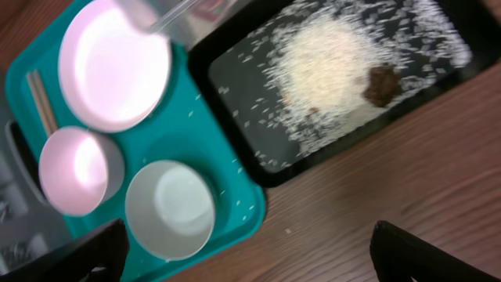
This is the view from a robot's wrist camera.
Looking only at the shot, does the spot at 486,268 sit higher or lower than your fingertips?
In the shot, the spot at 486,268 appears lower than the fingertips.
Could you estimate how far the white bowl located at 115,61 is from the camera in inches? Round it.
It's about 14 inches away.
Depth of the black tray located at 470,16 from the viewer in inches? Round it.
I'd say 10 inches.
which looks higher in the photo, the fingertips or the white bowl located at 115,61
The white bowl located at 115,61 is higher in the photo.
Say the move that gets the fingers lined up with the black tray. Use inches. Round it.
8 inches to the right and 3 inches up, then it's aligned.
